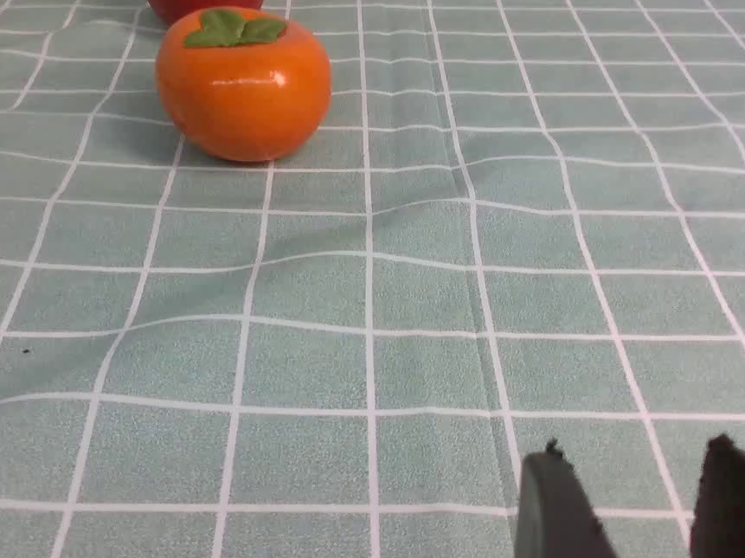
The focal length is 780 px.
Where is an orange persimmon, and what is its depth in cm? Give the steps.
Pixel: (242, 80)
Edge pixels: (161, 43), (323, 120)
Apparent span = √((323 − 161)² + (120 − 43)²) = 179 px
True span ≈ 8.3 cm
Depth = focal length × true span ÷ apparent span = 780 × 8.3 ÷ 179 = 36.2 cm
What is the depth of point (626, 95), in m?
0.422
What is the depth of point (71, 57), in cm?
46.8
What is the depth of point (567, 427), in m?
0.268
